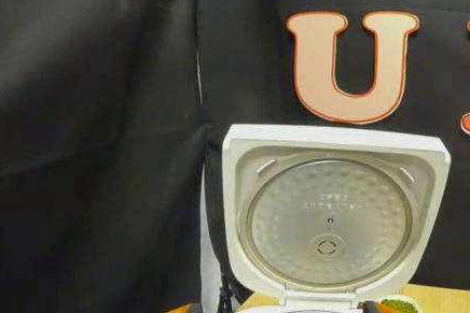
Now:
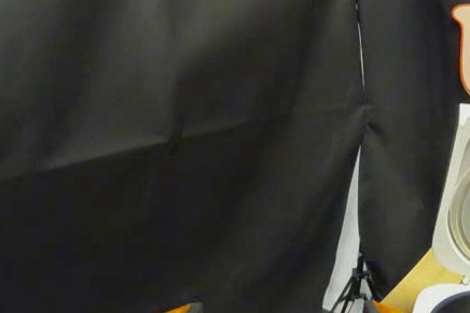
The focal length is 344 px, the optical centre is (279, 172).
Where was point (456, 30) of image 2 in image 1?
[291, 41]
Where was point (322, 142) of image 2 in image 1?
[157, 166]
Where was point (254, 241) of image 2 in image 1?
[100, 271]
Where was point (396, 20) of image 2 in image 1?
[232, 36]
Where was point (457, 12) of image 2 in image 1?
[292, 22]
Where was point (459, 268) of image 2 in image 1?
[270, 291]
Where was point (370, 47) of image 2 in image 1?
[207, 65]
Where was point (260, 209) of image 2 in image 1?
[98, 239]
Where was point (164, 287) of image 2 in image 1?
out of view
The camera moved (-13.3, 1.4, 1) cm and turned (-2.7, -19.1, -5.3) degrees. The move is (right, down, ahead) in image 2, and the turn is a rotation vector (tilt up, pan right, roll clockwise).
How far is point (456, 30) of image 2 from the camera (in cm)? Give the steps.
Same point in image 1: (291, 41)
Lens distortion: too large to triangulate
Estimated depth: about 77.6 cm
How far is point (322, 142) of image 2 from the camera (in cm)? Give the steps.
Same point in image 1: (157, 166)
Lens distortion: too large to triangulate
Estimated depth: about 93.1 cm
